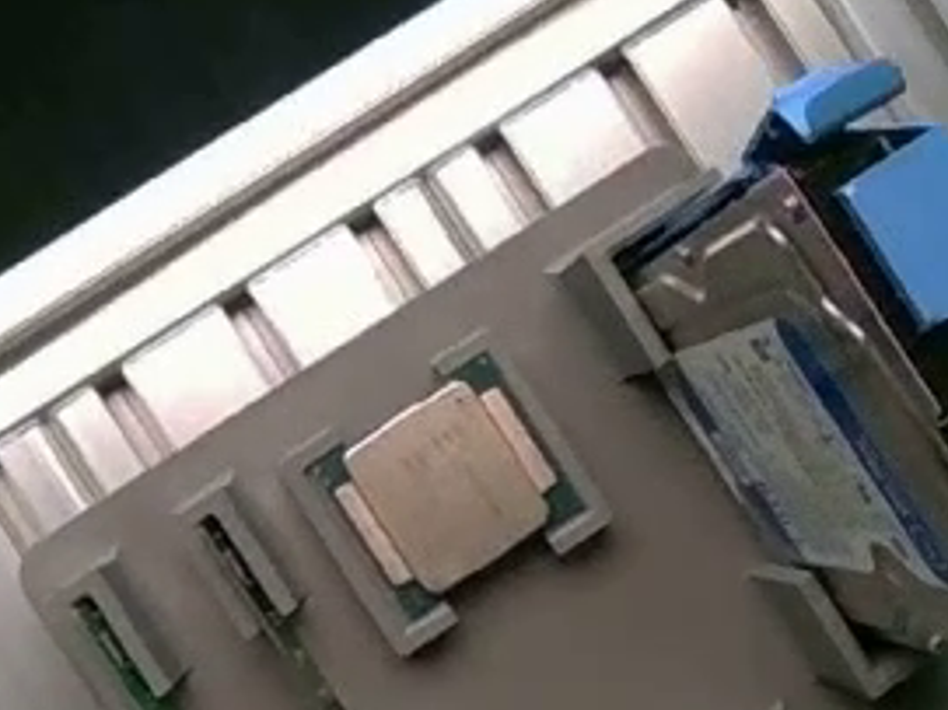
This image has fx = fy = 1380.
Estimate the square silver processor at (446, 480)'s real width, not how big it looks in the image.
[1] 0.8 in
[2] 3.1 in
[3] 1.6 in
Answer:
[3] 1.6 in
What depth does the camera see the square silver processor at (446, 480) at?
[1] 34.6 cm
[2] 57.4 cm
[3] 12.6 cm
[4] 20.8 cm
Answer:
[1] 34.6 cm
